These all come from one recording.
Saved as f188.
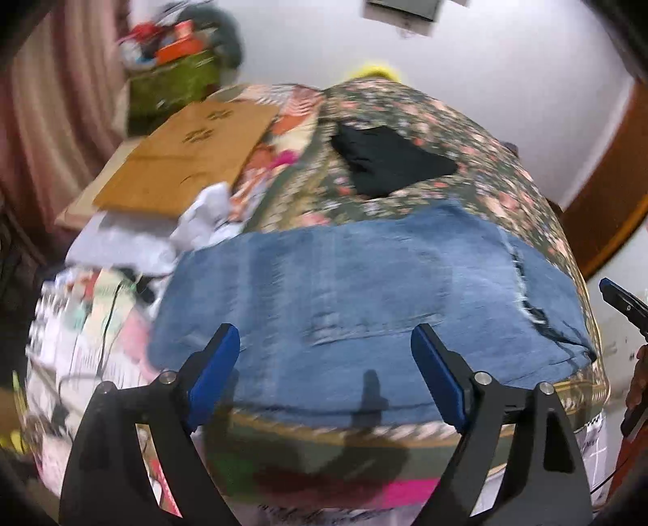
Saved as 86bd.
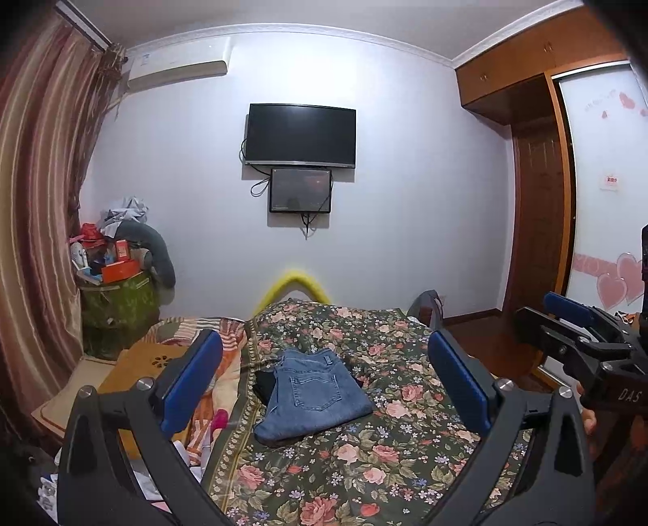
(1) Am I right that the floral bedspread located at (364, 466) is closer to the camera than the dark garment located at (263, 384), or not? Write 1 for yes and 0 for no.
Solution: 1
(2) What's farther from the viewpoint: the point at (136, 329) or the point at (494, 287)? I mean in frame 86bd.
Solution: the point at (494, 287)
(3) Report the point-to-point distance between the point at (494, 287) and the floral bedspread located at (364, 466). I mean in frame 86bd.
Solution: 2545 mm
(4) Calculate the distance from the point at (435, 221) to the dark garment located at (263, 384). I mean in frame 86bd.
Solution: 1775 mm
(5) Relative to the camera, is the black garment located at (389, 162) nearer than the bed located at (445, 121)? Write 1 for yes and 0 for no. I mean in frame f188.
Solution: 1
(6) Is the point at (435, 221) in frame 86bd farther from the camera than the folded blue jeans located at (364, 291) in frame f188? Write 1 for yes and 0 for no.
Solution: 1
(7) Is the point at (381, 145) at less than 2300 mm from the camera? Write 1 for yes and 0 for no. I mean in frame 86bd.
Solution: 1
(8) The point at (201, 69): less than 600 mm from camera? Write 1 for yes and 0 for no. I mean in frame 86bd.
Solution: 0
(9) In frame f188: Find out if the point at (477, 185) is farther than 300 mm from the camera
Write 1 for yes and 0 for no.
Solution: 1
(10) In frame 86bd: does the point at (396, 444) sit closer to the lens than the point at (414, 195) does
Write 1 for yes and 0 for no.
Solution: 1
